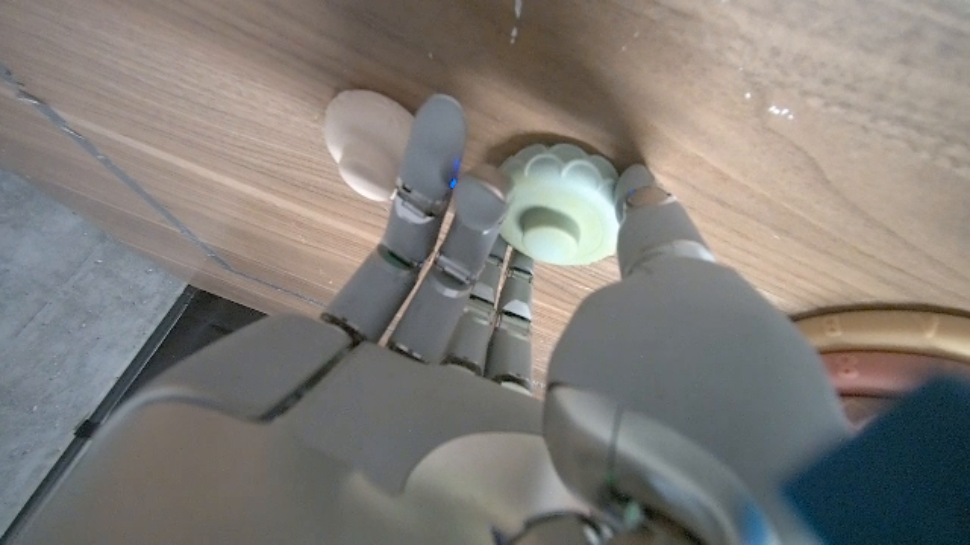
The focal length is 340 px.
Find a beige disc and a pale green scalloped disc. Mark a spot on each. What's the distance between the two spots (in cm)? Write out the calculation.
Beige disc: pixel (366, 144), depth ≈ 13.9 cm
Pale green scalloped disc: pixel (560, 209), depth ≈ 12.8 cm
Offset across the image ≈ 8.2 cm
Depth offset = 13.9 − 12.8 = 1.1 cm
Straight-line distance = √(offset across the image² + depth offset²) = √(8.2² + 1.1²) = 8.3 cm
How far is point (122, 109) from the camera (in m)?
0.211
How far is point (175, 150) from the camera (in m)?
0.234
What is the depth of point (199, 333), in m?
0.672
